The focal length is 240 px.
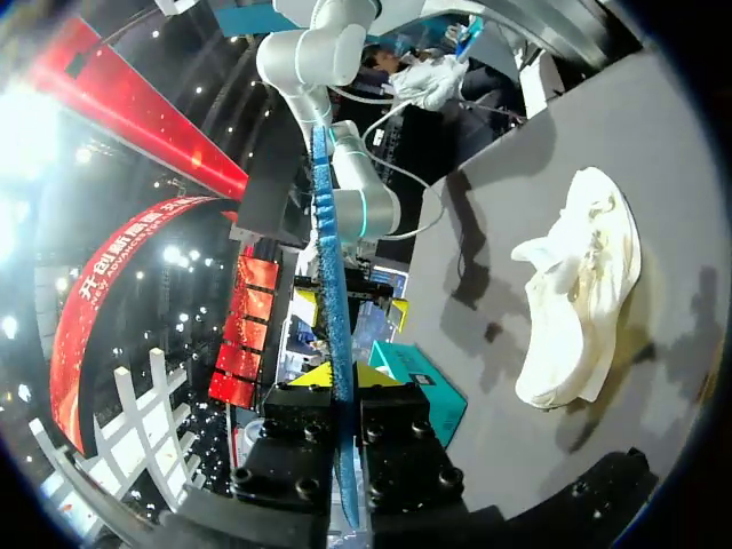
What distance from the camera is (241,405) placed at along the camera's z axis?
561.0cm

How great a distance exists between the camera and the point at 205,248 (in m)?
4.871

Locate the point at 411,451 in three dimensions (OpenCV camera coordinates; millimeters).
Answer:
(16, 52, 56)

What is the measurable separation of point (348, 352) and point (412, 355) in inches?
25.37

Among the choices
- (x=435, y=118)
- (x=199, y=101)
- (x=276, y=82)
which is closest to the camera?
(x=276, y=82)

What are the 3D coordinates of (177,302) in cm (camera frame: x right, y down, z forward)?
(-406.4, 64.3, 432.5)

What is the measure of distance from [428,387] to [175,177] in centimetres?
513.6

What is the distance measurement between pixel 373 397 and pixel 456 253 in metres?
0.618

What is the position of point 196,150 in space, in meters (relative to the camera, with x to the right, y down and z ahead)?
(-2.687, -2.047, 2.959)

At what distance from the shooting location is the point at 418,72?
1167 mm

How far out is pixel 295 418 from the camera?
0.216 ft

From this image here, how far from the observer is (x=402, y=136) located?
229.6 centimetres

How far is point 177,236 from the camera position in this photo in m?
3.916

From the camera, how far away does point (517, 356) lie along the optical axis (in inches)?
12.50

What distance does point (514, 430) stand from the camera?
25.9cm

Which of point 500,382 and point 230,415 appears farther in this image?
point 230,415

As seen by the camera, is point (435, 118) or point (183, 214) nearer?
point (435, 118)

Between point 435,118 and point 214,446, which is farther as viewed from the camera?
point 214,446

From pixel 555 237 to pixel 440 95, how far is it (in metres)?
1.577

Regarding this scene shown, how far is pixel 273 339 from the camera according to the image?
19.713ft

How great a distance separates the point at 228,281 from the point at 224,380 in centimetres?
282.1

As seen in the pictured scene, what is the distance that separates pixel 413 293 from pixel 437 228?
0.868 ft

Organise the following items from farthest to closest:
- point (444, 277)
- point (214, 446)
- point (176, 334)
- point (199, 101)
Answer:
point (214, 446)
point (176, 334)
point (199, 101)
point (444, 277)
